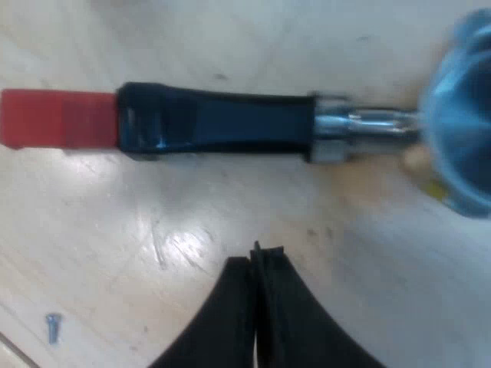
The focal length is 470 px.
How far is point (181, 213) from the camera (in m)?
0.193
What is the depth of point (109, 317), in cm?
19.9
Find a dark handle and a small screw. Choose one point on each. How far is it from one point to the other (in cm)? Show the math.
Dark handle: at (219, 123), depth ≈ 16.1 cm
Small screw: at (52, 326), depth ≈ 20.2 cm
Gap in the image plane ≈ 11.0 cm
Depth gap = 20.2 - 16.1 = 4.1 cm
Straight-line distance = √(gap in the image plane² + depth gap²) = √(11.0² + 4.1²) = 11.7 cm
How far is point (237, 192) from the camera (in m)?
0.189
